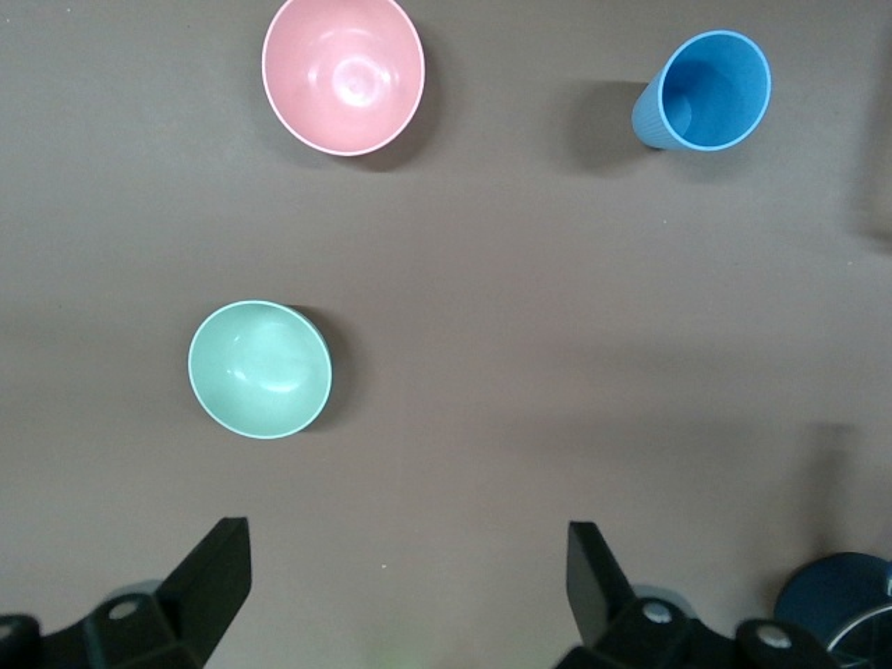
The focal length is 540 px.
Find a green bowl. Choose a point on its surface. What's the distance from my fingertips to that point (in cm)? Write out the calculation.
Where the fingertips would meet: at (414, 533), depth: about 16.4 cm
Green bowl: at (258, 358), depth: about 55.5 cm
Ahead = object depth - fingertip depth = 55.5 - 16.4 = 39.1 cm
Right of the fingertips: about -18.6 cm
Down from the fingertips: about -3.7 cm
Distance = sqrt(ahead^2 + right^2 + down^2) = sqrt(39.1^2 + (-18.6)^2 + (-3.7)^2) = 43.5 cm
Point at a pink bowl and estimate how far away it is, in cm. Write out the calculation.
Pixel: (342, 59)
Opposite edges: (264, 78), (423, 78)
Span in the image = 423 - 264 = 159 px
True span: about 13.4 cm
Distance from the camera = focal length * true span / span in the image = 540 * 13.4 / 159 = 45.5 cm
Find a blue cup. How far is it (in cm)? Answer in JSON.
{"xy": [707, 98], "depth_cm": 46.5}
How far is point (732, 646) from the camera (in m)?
0.100
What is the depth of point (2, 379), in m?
0.567
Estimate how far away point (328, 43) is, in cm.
47.4
